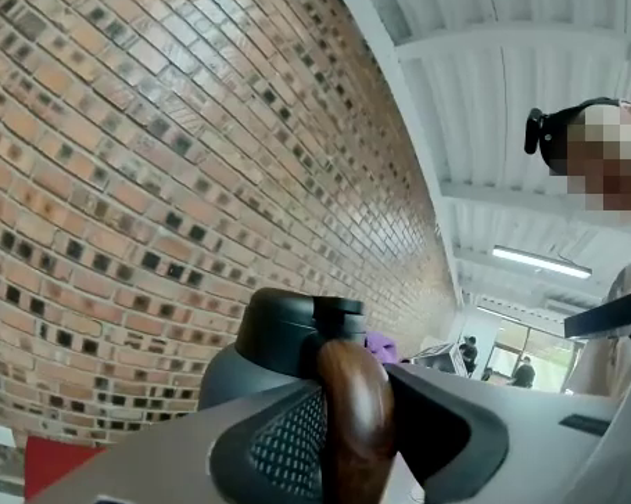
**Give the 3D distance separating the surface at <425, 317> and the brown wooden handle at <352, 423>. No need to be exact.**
3.2 m

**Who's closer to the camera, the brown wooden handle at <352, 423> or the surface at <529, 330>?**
the brown wooden handle at <352, 423>

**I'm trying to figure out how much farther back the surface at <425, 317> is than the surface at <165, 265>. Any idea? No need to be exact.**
2.1 m

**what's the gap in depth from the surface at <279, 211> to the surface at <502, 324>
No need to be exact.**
3.1 m

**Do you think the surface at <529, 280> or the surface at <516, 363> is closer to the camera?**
the surface at <529, 280>

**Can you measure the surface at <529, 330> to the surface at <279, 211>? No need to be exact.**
6.3 m

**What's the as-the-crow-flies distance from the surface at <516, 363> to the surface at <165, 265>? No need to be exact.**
6.6 m

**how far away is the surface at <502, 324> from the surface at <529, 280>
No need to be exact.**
1.9 m

